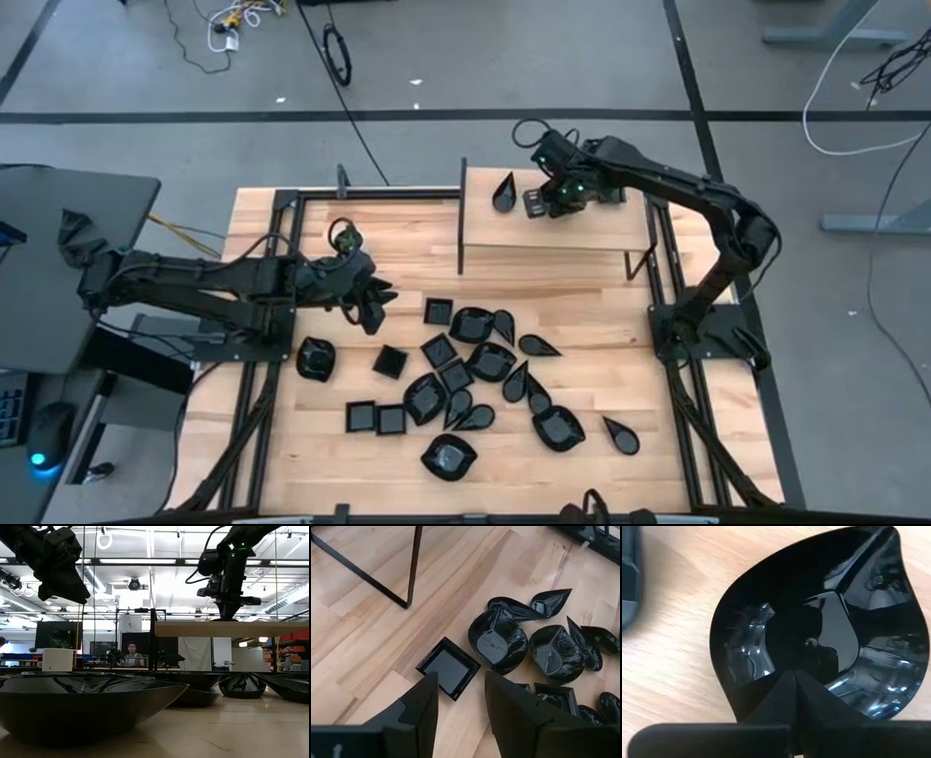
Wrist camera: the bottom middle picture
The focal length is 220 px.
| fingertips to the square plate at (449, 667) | 0.175 meters. |
